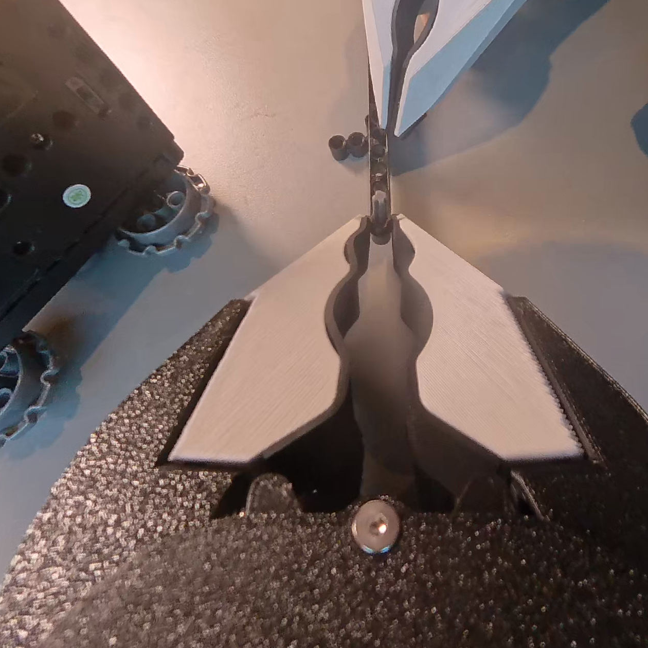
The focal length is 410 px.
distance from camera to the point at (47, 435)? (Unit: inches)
7.0 inches
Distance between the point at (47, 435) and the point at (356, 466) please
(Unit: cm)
11.5 centimetres
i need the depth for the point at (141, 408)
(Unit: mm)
80 millimetres
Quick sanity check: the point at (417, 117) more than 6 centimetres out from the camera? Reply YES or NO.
YES
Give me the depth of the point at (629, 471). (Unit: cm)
6.0 centimetres
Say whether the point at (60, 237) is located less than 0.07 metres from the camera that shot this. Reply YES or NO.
NO
